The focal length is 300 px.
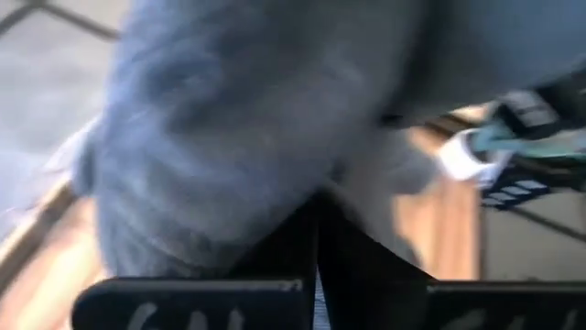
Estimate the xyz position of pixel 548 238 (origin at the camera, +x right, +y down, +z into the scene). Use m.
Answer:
(1.539, 0.430, 1.777)

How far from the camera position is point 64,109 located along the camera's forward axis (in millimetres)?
1425

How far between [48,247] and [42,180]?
0.117 m

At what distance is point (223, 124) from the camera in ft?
0.275

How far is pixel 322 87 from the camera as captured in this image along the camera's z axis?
0.275 feet

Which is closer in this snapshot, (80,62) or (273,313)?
(273,313)

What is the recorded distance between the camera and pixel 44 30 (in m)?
1.570

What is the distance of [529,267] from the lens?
1.645 m

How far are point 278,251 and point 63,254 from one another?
52.0 centimetres

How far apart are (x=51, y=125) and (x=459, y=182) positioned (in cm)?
169.2

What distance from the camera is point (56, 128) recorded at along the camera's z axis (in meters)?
1.376

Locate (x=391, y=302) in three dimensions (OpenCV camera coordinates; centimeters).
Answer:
(1.5, 2.0, 4.5)

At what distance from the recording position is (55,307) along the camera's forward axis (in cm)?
41.2

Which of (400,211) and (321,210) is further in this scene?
(400,211)

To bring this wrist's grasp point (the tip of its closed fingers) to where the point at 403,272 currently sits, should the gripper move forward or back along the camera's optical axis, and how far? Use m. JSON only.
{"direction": "back", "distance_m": 0.050}

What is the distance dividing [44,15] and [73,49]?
28.1cm

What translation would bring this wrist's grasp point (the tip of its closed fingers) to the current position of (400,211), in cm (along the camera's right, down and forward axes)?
(20.9, 7.1, 50.5)

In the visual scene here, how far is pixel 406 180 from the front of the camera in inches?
24.35

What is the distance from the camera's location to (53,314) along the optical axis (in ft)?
1.340

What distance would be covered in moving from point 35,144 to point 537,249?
2.687 metres

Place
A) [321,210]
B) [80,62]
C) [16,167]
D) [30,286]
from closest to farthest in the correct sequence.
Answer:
1. [321,210]
2. [30,286]
3. [16,167]
4. [80,62]

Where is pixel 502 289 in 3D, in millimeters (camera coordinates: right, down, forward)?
(25, 14, 35)

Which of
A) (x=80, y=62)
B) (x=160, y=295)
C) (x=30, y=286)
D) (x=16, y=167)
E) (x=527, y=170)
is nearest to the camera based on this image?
(x=160, y=295)

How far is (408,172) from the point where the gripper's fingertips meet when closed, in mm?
556

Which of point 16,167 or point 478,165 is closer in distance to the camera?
point 478,165

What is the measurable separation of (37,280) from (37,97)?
141.7 cm

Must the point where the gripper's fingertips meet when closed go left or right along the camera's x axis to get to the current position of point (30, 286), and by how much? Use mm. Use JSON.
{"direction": "left", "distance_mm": 385}
